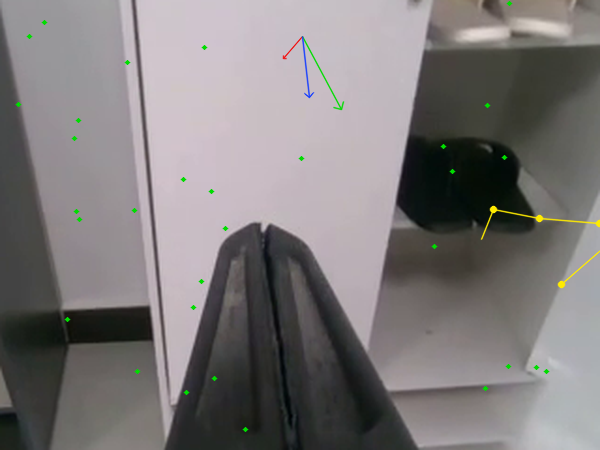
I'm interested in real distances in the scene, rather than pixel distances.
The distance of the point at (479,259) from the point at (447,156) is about 21.8 cm.
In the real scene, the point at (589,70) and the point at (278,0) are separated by 35.6 cm, point to point.
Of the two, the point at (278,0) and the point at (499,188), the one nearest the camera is the point at (278,0).
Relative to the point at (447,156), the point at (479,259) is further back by 15.8 cm.
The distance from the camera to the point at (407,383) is 72.4 cm.
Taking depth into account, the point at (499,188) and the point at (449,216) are 8.2 cm apart.
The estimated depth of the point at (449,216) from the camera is 65.7 cm.
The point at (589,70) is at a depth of 66.0 cm.
